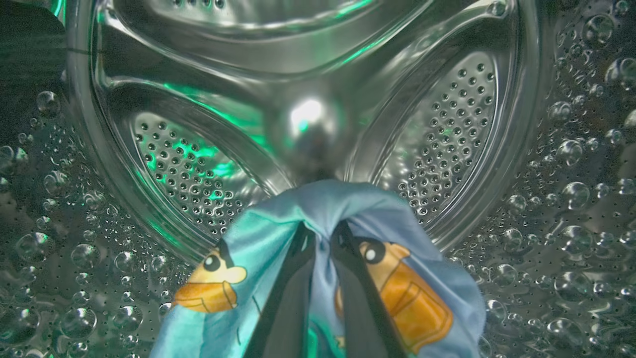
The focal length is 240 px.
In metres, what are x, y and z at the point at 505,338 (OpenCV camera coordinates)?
(0.182, 0.161, 0.230)

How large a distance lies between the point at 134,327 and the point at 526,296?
0.394m

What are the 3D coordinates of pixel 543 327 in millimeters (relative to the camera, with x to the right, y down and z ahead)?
(200, 138, 207)

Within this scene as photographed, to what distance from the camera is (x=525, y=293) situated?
0.766ft

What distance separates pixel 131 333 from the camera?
0.795 ft

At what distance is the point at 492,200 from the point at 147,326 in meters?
0.419

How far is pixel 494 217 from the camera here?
0.295m

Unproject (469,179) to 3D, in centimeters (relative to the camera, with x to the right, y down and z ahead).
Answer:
(19.8, 0.9, 31.9)

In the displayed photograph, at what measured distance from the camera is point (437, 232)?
13.74 inches

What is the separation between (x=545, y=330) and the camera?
0.205 meters

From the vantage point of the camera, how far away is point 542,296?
0.220 meters

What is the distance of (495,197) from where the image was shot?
29.9cm

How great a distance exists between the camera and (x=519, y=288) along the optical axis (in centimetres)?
24.1

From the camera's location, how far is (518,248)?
255 millimetres
